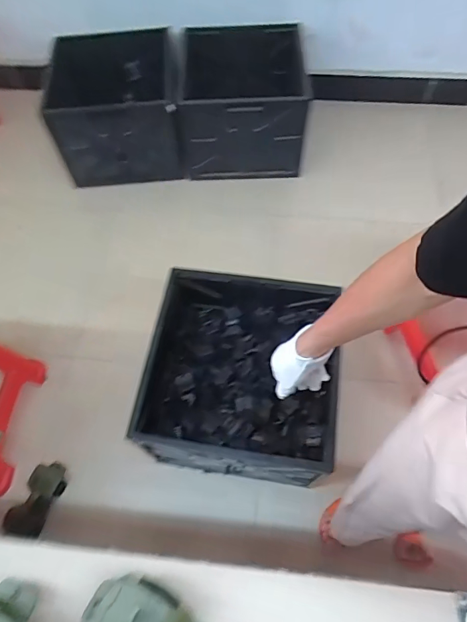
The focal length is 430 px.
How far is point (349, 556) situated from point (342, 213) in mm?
1012

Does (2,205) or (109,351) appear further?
(2,205)

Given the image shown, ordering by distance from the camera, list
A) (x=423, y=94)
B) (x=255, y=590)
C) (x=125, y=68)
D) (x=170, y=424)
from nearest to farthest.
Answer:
(x=255, y=590) → (x=170, y=424) → (x=125, y=68) → (x=423, y=94)

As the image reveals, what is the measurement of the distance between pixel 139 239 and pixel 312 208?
0.613 metres

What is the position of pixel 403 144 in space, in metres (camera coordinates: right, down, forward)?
(0.596, -0.582, 1.500)

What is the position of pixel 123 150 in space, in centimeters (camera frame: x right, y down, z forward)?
(-36.6, -53.4, 142.9)

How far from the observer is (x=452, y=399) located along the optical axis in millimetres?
423

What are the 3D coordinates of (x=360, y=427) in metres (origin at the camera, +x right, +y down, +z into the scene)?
(0.346, 0.317, 1.165)

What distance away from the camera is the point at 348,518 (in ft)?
2.765

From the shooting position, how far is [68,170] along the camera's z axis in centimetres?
153.8

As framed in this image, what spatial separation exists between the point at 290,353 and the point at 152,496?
0.733 m

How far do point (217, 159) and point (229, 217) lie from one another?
0.671ft

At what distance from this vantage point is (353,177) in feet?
4.869

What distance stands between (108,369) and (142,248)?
461 mm

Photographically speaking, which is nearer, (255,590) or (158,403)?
(255,590)

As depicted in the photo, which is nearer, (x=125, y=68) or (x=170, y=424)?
(x=170, y=424)

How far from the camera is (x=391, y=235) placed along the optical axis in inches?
57.63

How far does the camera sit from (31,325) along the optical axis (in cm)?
135.7

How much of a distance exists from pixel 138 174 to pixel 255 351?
2.764 ft

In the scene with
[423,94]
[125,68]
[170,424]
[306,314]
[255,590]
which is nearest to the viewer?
[255,590]

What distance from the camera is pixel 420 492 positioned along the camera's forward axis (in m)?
0.485

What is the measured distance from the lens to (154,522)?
1.074 m

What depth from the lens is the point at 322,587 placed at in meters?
0.438
